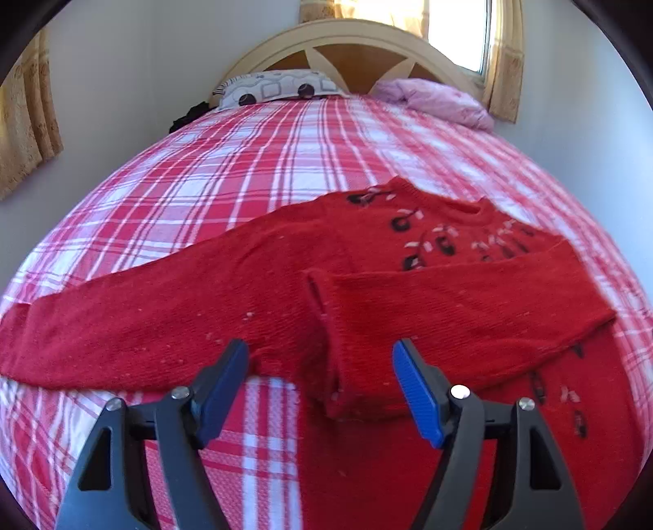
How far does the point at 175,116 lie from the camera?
4.254 feet

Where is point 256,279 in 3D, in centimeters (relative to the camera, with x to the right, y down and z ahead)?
(-4.9, 0.1, 18.9)

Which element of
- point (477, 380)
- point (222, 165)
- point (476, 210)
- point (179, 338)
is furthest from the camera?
point (222, 165)

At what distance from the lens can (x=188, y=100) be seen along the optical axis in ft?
4.034

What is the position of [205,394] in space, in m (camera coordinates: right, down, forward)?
(-0.038, 0.039, 0.070)

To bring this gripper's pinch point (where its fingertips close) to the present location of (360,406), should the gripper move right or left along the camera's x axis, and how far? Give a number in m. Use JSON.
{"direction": "right", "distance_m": 0.022}

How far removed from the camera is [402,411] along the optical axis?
0.388ft

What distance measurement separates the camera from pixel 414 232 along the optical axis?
23.3 cm

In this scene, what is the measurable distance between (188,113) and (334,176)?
152.1cm

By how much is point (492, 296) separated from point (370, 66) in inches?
62.22

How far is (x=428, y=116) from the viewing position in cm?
83.2

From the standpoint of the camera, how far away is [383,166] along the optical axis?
13.78 inches

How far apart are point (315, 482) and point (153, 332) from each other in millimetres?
148

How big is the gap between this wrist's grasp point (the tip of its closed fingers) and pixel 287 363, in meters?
0.026

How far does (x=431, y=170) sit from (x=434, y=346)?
345 mm

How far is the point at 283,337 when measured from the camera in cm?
15.2

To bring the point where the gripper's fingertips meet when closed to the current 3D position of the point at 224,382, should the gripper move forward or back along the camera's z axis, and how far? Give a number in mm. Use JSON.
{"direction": "back", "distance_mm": 49}

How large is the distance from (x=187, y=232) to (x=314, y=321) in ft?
0.580

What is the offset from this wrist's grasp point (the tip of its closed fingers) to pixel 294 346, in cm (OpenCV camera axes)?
(-1.5, 0.7, 1.7)

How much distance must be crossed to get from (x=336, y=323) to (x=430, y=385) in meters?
0.072

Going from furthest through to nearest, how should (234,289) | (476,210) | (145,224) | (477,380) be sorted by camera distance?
(476,210) → (145,224) → (234,289) → (477,380)

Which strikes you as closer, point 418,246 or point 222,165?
point 418,246

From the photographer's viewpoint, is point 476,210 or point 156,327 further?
point 476,210

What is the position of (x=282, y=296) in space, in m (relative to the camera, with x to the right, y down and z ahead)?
(-0.026, 0.013, 0.176)

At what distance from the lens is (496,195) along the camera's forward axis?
343 millimetres

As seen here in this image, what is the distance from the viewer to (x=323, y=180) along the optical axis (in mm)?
301

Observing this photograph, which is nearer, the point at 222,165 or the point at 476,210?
the point at 476,210
